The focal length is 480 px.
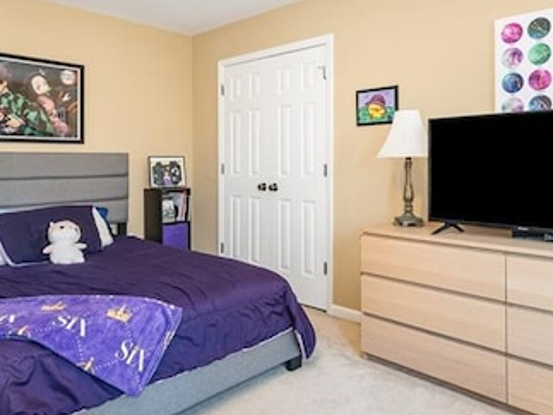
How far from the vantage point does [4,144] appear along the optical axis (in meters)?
3.65

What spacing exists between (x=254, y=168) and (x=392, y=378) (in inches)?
86.8

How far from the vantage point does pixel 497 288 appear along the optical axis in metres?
2.34

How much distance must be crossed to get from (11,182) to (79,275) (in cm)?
138

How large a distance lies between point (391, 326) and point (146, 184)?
2.74 m

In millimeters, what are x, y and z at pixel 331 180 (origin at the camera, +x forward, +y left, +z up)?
(3714, -432, 219)

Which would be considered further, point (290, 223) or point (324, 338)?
point (290, 223)

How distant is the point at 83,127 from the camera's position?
4058 millimetres

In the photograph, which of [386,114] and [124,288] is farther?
[386,114]

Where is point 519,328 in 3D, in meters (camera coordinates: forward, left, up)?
(2.28, -1.15, -0.56)

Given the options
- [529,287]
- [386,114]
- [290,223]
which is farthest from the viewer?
[290,223]

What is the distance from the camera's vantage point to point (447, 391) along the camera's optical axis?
8.48 feet

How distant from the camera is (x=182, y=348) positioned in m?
2.22

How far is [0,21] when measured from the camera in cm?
356

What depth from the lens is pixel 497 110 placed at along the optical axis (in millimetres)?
2741

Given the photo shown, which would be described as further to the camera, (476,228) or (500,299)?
(476,228)

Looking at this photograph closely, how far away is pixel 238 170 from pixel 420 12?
2.14m

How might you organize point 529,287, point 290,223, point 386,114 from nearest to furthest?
point 529,287
point 386,114
point 290,223

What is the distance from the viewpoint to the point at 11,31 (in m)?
3.61

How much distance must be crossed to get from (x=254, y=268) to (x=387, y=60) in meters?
1.72

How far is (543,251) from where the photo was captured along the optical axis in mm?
2177

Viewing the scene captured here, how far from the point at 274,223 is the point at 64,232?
1722mm

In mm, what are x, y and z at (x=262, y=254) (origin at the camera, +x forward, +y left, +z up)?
(4331, 119, -406)
